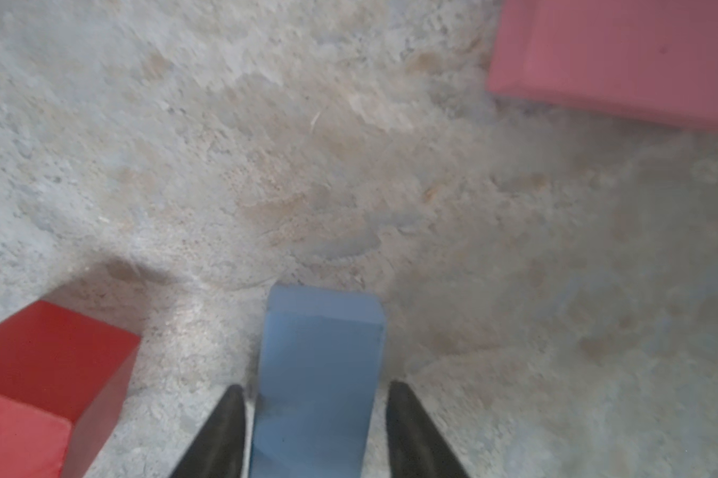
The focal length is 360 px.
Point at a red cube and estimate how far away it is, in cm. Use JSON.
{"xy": [17, 409], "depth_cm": 7.2}
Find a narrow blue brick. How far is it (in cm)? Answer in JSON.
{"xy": [322, 345], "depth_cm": 8.2}
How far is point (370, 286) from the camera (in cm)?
10.1
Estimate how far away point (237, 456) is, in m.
0.077
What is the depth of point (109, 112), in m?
0.093
